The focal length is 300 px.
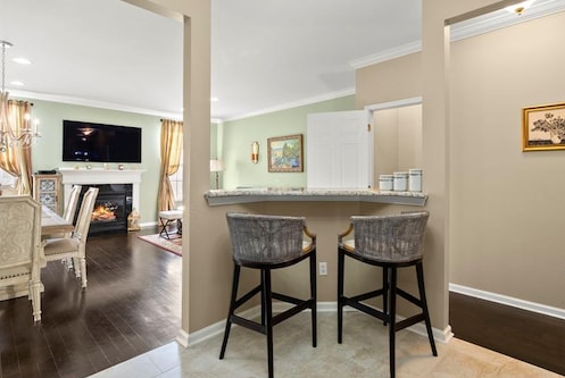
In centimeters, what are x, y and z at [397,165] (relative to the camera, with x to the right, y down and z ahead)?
(170, -36, 436)

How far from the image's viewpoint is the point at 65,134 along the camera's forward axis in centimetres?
606

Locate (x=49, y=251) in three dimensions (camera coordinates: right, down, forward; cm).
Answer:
(-232, 61, 325)

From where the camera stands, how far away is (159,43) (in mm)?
3490

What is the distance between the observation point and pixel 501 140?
2.78 m

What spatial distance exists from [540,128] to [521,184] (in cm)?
52

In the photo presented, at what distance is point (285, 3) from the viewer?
2600 mm

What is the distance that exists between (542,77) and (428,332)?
7.85 ft

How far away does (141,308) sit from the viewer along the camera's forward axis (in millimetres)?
2966

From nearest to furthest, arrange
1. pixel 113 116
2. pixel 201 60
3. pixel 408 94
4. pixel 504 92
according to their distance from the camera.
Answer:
pixel 201 60
pixel 504 92
pixel 408 94
pixel 113 116

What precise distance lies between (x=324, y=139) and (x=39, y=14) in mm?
3048

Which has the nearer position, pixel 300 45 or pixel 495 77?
pixel 495 77

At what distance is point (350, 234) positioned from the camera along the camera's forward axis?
2508 mm

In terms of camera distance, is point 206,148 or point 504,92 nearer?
point 206,148

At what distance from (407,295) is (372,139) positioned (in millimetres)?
2099

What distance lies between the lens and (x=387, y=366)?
6.45 ft

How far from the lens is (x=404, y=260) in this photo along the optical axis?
191 centimetres

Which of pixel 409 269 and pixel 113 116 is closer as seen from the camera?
pixel 409 269

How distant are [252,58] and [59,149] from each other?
4503 millimetres

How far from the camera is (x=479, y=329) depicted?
239 cm

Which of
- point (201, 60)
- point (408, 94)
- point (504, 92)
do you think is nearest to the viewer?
point (201, 60)

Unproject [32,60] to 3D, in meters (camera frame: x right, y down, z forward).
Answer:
(-3.23, -1.68, 4.06)

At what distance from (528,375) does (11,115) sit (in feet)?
24.8
